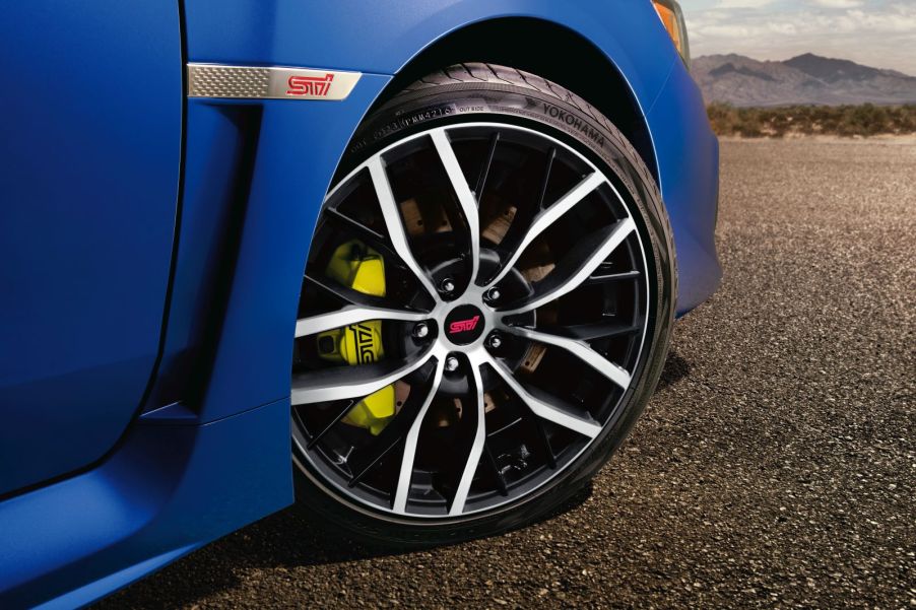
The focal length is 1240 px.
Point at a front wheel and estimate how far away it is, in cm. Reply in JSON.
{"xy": [474, 312], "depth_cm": 166.7}
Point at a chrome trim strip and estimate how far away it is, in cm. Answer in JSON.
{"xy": [267, 83], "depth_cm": 138.5}
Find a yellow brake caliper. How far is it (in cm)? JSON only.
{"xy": [360, 335], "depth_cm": 166.0}
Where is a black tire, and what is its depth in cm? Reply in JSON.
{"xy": [652, 229], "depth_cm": 176.2}
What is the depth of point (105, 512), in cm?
142.0
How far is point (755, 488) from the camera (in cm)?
193.8
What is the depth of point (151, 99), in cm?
131.9
